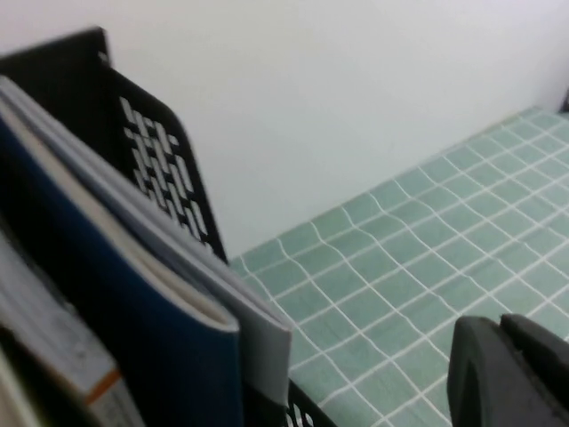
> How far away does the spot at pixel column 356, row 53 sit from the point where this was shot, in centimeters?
about 52.6cm
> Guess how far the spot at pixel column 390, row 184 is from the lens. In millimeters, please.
about 764mm
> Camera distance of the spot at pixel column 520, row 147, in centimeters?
about 87.0cm
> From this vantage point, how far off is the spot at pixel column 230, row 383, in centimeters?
about 19.8cm
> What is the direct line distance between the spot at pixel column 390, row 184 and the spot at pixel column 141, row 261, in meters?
about 0.604m
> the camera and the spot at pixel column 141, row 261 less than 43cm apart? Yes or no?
yes
